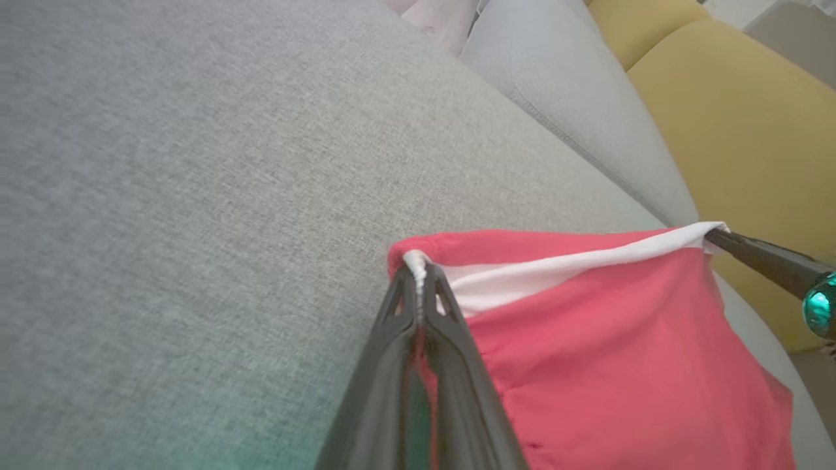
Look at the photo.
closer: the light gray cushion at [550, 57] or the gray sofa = the gray sofa
